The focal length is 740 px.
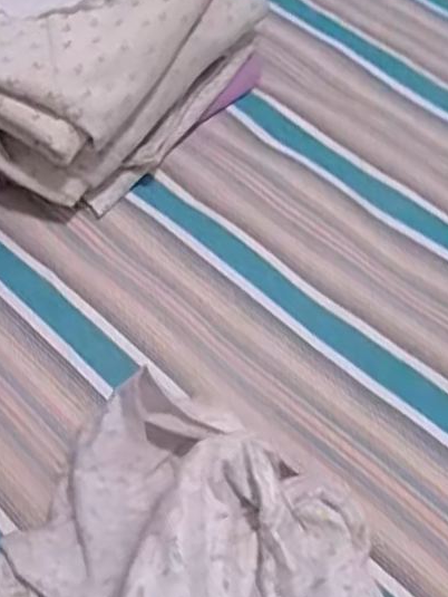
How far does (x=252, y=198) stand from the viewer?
74.0 centimetres

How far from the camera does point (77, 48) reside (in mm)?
609

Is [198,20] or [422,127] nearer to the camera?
[198,20]

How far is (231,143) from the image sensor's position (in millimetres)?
772

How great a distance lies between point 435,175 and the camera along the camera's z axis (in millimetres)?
820

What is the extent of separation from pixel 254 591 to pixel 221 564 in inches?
1.11

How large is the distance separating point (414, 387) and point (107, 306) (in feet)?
0.880

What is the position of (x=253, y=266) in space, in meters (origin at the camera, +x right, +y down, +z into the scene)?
(0.025, -0.031, 0.704)

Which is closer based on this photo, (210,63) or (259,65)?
(210,63)

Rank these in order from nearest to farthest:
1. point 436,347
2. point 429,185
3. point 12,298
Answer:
point 12,298, point 436,347, point 429,185

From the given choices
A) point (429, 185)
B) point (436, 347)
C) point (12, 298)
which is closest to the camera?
point (12, 298)

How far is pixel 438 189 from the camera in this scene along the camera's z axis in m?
0.809

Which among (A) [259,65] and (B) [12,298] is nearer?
(B) [12,298]

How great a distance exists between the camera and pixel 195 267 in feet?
2.252

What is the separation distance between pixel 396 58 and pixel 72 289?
19.38 inches

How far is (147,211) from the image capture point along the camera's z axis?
27.99 inches

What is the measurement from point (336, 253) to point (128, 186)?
20.7cm

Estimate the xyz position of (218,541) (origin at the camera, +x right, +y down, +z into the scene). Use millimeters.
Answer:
(-5, 145, 459)

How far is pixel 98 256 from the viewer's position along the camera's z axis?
2.206 feet

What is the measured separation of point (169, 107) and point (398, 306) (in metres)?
0.281

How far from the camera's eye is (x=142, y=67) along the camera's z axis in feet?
2.080

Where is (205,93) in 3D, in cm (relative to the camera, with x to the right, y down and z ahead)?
(-2.0, -21.3, 76.3)

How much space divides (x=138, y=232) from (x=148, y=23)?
18.8cm
